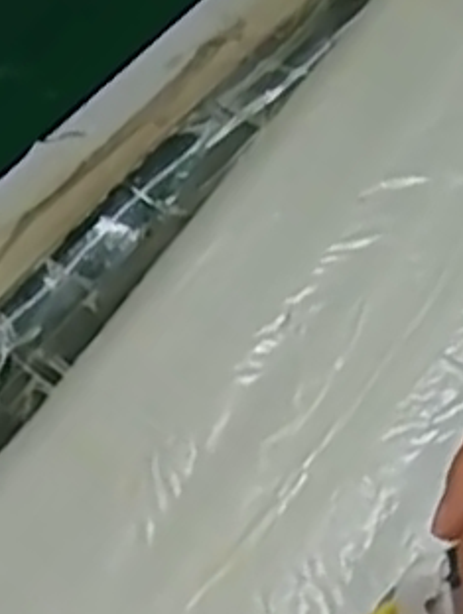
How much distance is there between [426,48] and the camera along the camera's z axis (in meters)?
0.48

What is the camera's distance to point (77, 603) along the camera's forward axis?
372 millimetres

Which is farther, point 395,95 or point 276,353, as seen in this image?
point 395,95

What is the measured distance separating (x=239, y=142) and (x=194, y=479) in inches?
5.78

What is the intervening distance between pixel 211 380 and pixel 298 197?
0.279 ft

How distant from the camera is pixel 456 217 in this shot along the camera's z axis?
438mm

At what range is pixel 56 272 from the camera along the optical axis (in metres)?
0.44

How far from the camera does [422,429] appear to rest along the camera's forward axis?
397mm

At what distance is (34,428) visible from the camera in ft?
1.34

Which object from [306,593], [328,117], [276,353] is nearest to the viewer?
[306,593]

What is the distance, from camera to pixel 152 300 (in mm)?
431

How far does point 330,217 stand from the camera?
43.9 centimetres

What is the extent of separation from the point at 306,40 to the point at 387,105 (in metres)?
0.05

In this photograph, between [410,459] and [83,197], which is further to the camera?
[83,197]

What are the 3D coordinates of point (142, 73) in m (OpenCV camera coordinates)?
(-0.040, -0.104, 0.493)

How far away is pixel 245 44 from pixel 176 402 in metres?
0.18

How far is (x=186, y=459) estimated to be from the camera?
39.7 cm

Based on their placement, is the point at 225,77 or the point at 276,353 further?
the point at 225,77

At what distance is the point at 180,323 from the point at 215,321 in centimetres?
1.3

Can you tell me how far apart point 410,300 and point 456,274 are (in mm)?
22

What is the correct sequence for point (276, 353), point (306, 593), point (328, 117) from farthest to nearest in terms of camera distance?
point (328, 117) > point (276, 353) > point (306, 593)

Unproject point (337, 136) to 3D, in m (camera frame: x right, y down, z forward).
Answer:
(0.044, -0.071, 0.460)

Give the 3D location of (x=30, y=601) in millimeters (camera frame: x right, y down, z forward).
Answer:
(-62, 91, 372)
